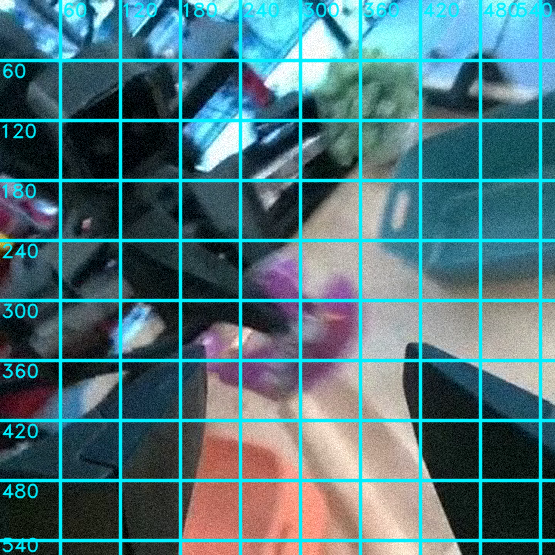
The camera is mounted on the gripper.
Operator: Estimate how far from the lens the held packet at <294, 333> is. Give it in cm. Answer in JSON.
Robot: {"estimate_cm": 18.9}
